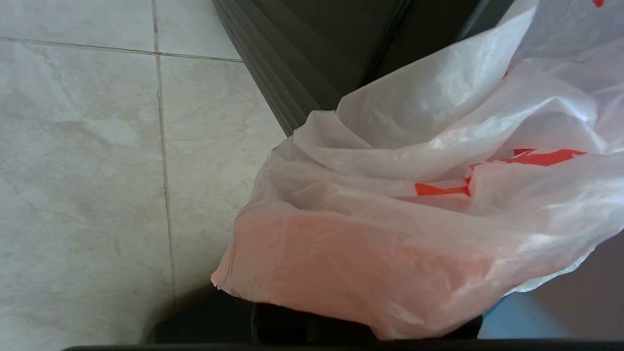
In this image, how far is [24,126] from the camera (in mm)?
306

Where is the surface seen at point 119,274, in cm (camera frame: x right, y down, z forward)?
(-28.6, 14.3, 46.7)

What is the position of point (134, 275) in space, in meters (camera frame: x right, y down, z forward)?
(-0.269, 0.147, 0.478)

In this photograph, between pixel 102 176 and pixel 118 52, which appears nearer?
pixel 118 52

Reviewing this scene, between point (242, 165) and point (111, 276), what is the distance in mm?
261

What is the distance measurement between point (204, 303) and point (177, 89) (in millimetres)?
365

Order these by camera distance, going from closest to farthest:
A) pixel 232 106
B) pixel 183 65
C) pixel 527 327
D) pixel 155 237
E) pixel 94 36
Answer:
pixel 94 36 → pixel 183 65 → pixel 232 106 → pixel 155 237 → pixel 527 327

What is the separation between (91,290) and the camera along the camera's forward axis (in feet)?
1.52

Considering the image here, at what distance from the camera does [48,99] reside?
0.982ft

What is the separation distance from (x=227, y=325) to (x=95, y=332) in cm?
22.5

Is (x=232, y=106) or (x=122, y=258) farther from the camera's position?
(x=122, y=258)

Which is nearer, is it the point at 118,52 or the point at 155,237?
the point at 118,52

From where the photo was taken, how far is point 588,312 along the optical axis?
968 millimetres

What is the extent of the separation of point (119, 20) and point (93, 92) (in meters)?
0.08

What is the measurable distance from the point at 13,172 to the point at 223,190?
0.22m

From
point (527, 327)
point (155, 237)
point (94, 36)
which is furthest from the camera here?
point (527, 327)

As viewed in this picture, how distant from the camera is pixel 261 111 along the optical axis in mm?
388

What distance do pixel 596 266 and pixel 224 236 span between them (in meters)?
1.11

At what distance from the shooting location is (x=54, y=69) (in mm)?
287

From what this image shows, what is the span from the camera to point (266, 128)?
1.332 ft

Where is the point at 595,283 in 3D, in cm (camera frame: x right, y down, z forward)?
(86.8, 32.0, 94.7)

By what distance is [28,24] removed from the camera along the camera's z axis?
262 mm

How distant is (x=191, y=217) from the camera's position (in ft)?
1.48
